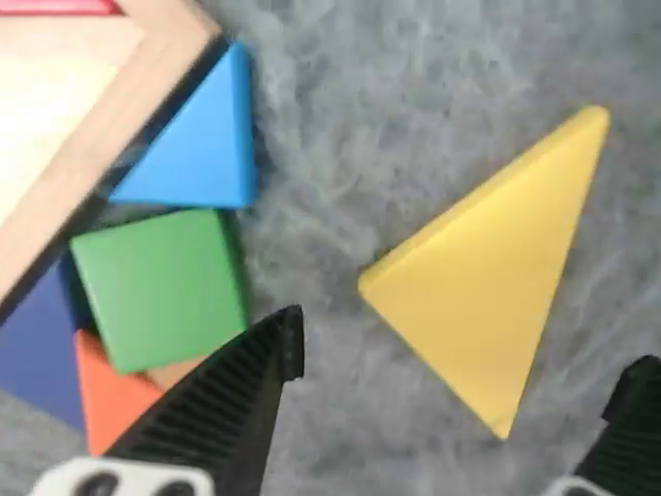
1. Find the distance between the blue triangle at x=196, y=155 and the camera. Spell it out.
One hundred one millimetres.
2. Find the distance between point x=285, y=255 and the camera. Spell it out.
One hundred twenty-one millimetres.
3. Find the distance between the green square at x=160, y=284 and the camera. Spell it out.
One hundred fourteen millimetres.
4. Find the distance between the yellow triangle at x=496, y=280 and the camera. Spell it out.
One hundred sixteen millimetres.
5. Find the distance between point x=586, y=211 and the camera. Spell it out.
One hundred seventeen millimetres.
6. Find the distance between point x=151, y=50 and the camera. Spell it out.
Ninety-three millimetres.
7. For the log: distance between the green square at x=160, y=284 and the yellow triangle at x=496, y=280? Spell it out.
Eighty-two millimetres.
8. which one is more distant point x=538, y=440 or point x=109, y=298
Point x=538, y=440.
